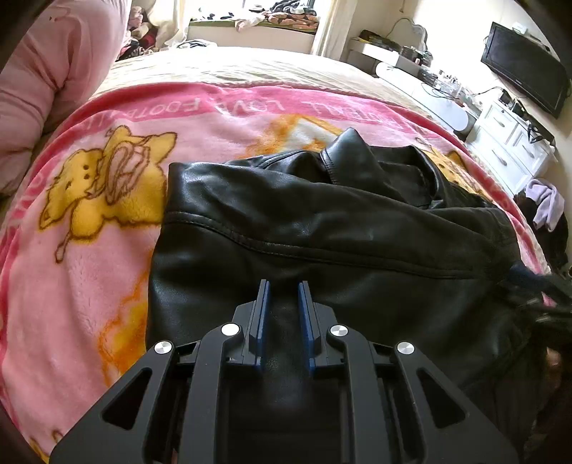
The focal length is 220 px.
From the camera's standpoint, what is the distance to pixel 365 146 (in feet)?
0.73

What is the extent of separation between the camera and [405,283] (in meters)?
0.12

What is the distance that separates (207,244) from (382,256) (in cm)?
10.5

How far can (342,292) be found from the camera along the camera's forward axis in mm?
115

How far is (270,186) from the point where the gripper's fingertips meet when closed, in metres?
0.07

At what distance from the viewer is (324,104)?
373 millimetres

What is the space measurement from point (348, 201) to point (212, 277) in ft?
0.32

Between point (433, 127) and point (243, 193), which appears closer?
point (243, 193)

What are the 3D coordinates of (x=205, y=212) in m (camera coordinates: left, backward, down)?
(0.048, -0.127, -0.014)

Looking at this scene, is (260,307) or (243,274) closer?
(260,307)

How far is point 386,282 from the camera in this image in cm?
12.2

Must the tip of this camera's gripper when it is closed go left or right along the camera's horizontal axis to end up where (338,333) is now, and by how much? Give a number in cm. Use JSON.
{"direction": "right", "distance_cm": 2.0}

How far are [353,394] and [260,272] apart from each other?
0.08m

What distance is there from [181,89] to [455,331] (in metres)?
0.53

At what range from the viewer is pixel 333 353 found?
67 mm

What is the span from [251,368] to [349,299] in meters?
0.07

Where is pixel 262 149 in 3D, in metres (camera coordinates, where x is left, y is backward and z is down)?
(0.025, -0.244, -0.100)

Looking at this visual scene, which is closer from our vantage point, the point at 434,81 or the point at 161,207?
the point at 161,207

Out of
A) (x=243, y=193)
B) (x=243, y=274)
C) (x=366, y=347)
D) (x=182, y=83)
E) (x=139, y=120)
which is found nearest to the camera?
(x=366, y=347)

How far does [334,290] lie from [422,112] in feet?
3.05

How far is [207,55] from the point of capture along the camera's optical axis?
71.2 centimetres

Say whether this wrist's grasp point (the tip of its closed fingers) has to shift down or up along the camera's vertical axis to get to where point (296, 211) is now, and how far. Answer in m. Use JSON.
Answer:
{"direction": "up", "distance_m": 0.049}

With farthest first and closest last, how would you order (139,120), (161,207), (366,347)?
1. (139,120)
2. (161,207)
3. (366,347)

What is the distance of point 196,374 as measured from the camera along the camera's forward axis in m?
0.05

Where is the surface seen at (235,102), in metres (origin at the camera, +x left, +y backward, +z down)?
(0.084, -0.325, -0.229)

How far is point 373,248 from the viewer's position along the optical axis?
0.13m

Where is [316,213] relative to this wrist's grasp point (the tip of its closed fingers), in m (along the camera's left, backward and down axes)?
(-0.020, -0.003, -0.048)
